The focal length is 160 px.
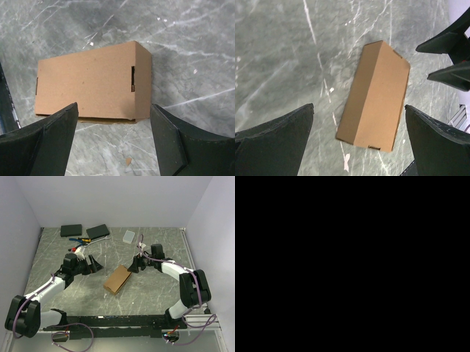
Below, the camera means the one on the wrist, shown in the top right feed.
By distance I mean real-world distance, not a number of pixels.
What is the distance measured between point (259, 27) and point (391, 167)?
365mm

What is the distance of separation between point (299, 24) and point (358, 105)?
15.0cm

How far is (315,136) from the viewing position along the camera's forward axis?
0.821ft

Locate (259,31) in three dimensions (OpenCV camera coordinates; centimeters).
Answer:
(-11.6, -7.1, 20.7)

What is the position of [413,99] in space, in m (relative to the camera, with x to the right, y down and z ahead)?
(0.168, 0.031, 0.421)

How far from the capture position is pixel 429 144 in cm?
9.0

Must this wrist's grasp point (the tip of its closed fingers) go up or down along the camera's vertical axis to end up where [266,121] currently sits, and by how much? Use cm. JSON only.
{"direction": "down", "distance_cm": 2.4}

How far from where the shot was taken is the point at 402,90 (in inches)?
11.99

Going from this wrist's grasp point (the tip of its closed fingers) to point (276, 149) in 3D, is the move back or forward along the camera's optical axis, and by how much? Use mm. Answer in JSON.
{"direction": "back", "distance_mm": 58}

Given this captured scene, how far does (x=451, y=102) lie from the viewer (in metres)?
0.59

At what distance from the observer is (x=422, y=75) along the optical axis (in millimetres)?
454

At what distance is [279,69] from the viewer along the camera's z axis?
0.22 meters

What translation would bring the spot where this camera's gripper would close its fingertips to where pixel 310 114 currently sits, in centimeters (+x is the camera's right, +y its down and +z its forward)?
(-4.4, 0.6, -0.2)

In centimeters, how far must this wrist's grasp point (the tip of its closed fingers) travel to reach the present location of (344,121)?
12.3

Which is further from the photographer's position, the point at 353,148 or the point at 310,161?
the point at 353,148

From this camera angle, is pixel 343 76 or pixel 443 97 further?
pixel 443 97

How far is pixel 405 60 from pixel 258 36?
0.25 meters

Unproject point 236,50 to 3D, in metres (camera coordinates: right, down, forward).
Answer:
(-0.134, -0.043, 0.193)

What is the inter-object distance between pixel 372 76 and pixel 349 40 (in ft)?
0.29

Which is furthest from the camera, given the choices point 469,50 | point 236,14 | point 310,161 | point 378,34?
point 378,34

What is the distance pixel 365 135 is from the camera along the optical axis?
24.3 centimetres

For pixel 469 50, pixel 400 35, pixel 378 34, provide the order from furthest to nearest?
pixel 400 35 → pixel 378 34 → pixel 469 50

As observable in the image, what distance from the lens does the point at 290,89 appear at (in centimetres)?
22.9

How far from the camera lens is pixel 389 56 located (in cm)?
28.2

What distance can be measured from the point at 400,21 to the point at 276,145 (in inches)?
15.49

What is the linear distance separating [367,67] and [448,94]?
0.46 m

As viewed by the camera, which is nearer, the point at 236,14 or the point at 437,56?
the point at 236,14
